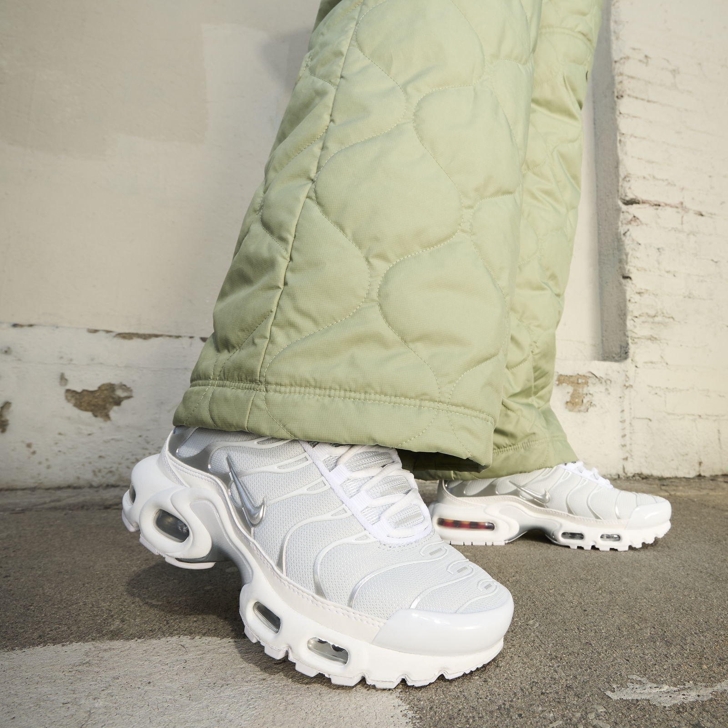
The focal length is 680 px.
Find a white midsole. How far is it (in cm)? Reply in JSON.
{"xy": [276, 589], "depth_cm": 45.3}
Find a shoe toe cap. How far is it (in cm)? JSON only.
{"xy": [447, 628], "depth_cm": 42.0}
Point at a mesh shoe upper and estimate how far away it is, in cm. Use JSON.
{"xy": [341, 521], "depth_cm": 46.6}
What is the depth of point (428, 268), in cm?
48.2
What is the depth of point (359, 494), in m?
0.481
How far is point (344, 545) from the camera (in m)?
0.454
